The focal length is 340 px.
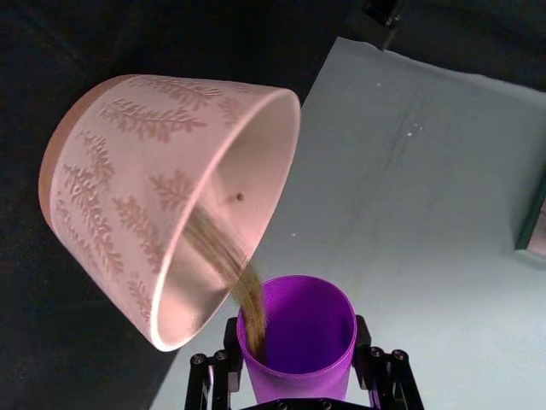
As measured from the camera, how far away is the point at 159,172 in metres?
0.115

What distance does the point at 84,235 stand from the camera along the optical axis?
0.129 m

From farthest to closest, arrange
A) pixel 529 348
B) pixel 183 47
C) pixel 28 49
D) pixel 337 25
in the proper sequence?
pixel 529 348 → pixel 337 25 → pixel 183 47 → pixel 28 49

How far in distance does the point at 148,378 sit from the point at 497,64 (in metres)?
0.857

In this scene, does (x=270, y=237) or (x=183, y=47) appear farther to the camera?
(x=270, y=237)

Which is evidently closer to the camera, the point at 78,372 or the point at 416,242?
the point at 78,372

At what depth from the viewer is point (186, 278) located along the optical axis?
195mm

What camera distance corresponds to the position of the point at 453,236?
2.329 feet

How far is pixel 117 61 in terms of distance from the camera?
0.537ft

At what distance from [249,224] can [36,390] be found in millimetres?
174

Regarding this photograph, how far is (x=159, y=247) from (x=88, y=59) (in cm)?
9.9

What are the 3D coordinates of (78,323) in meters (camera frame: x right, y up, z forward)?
(-0.130, -0.079, 0.223)

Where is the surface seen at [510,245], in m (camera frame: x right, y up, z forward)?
(0.495, -0.083, 0.693)

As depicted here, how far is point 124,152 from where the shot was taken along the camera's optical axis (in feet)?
0.405

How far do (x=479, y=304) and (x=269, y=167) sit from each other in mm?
674

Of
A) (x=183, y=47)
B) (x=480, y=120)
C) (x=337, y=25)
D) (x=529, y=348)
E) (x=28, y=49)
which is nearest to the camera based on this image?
(x=28, y=49)

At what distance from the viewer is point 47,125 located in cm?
13.9

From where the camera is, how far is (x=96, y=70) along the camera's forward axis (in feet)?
0.502

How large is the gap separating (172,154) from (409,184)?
0.710 meters

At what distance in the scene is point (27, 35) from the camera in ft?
0.389

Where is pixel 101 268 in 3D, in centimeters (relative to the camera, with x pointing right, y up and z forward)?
(-6.6, -2.4, 12.8)

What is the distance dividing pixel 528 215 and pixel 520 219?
0.055 ft
